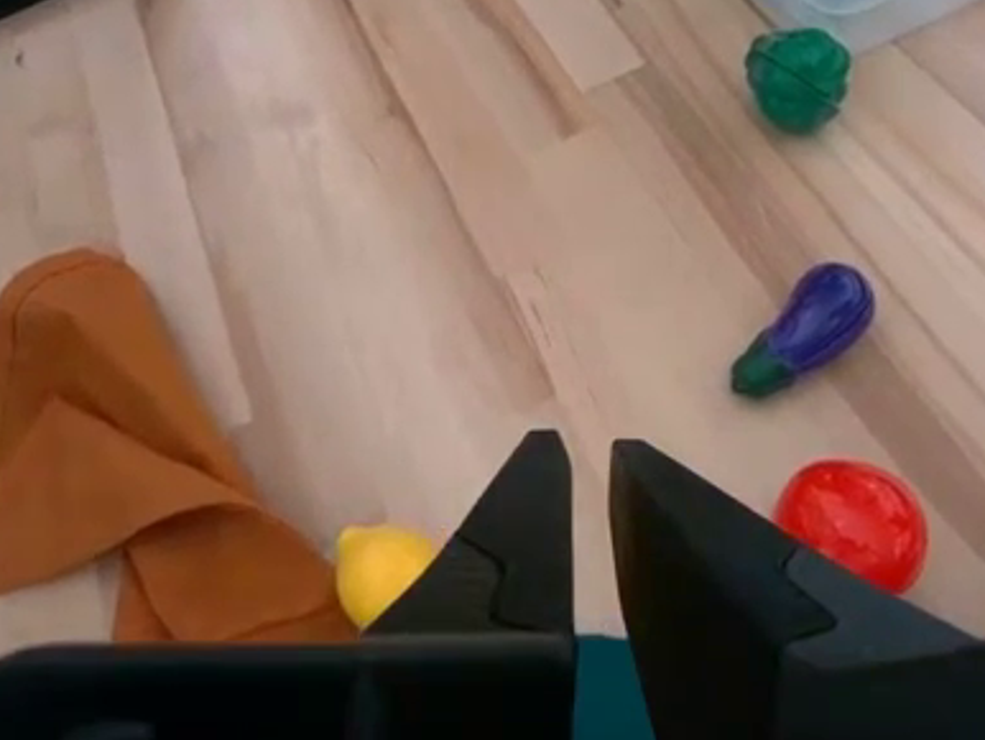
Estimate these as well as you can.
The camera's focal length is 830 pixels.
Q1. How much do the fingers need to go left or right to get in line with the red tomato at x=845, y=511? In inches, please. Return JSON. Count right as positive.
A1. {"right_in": 4.6}

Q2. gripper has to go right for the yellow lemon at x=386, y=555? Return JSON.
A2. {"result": false}

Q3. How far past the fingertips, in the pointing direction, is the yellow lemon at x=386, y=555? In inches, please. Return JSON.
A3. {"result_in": 7.1}

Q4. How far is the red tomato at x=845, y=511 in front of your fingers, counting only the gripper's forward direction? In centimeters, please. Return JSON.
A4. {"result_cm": 16.6}

